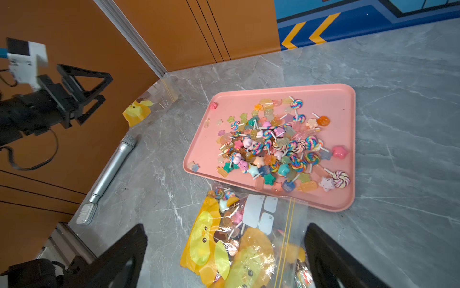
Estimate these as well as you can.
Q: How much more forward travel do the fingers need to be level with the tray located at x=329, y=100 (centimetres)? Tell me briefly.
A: Close to 31.1 cm.
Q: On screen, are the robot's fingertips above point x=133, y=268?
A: Yes.
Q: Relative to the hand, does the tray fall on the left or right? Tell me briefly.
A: From what I can see, right.
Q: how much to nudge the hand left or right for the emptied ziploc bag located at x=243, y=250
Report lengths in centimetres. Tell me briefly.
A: Maybe 2.9 cm right.
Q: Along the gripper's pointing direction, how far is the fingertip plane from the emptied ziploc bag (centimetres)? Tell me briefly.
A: About 9.9 cm, forward only.
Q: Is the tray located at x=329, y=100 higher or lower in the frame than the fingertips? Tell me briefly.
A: The tray located at x=329, y=100 is higher in the frame.
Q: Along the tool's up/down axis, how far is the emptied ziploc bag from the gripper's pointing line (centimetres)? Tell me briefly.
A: I'd say 18.0 cm down.
